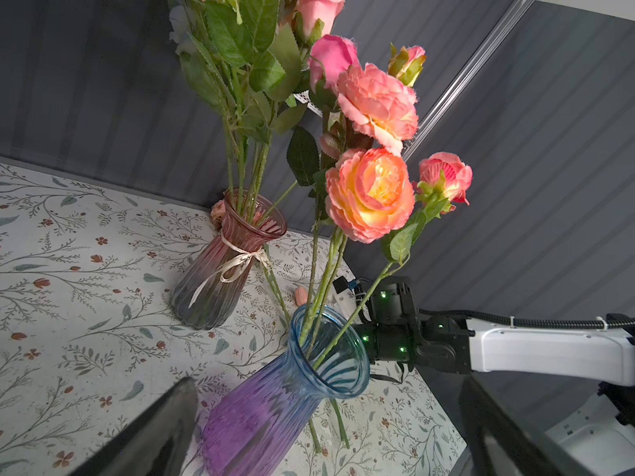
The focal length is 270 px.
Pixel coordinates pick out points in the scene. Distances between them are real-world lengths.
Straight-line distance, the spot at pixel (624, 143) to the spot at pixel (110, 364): 1.043 m.
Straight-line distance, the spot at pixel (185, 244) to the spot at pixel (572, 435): 0.705 m.
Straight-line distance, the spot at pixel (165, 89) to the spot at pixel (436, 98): 0.786 m.
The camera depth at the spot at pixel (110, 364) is 0.348 m.
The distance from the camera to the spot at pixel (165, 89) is 0.532 m.
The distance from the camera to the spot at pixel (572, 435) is 0.348 m.
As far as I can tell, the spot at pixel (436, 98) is 0.870 m from the camera.
